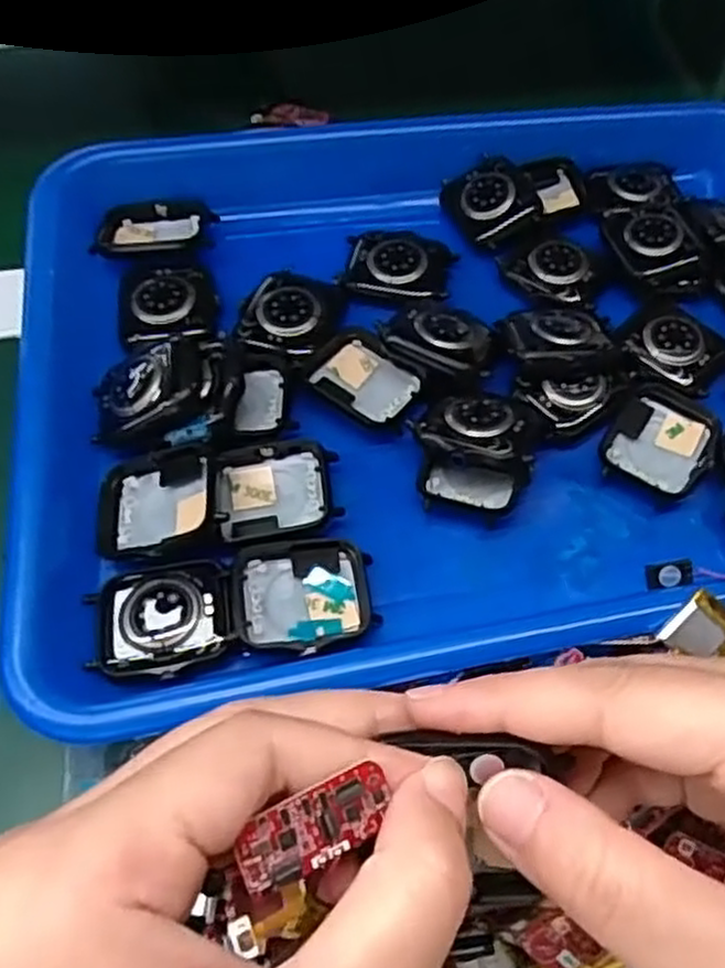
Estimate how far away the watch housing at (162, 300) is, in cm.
31.1
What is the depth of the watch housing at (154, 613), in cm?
24.6
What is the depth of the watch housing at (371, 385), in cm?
30.2
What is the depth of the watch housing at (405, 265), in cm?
33.0
